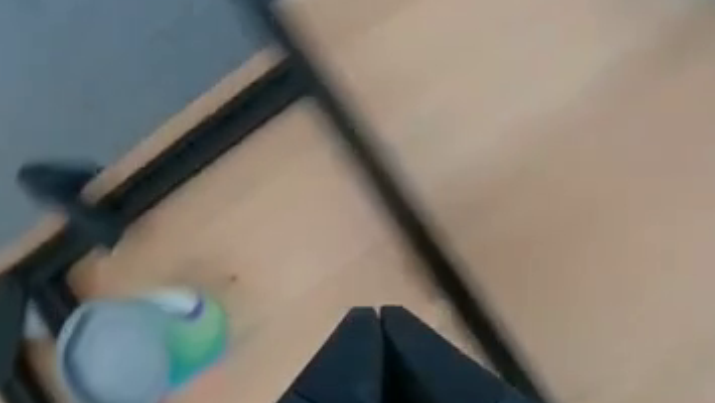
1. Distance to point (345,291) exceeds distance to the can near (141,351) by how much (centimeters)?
Around 6.6 centimeters.
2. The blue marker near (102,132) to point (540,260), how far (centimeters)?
Not found.
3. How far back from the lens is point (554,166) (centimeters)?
Around 23.2 centimeters.
